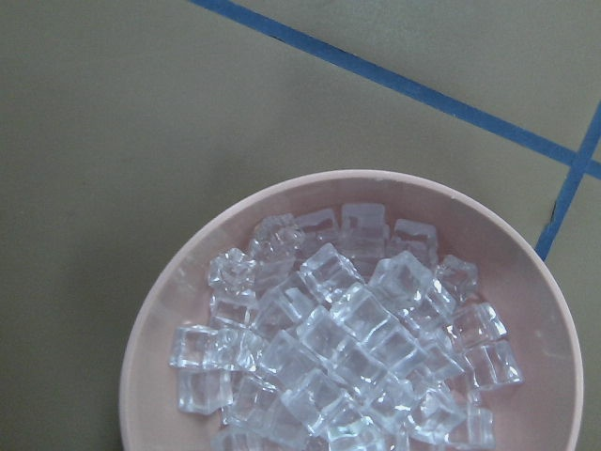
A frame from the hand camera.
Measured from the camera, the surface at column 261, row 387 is 23.0 cm away.
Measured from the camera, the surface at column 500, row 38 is 27.5 cm away.
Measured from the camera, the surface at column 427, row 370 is 23.2 cm away.
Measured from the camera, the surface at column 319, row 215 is 23.4 cm away.
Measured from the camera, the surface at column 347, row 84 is 27.3 cm away.
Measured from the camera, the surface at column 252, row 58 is 26.9 cm away.
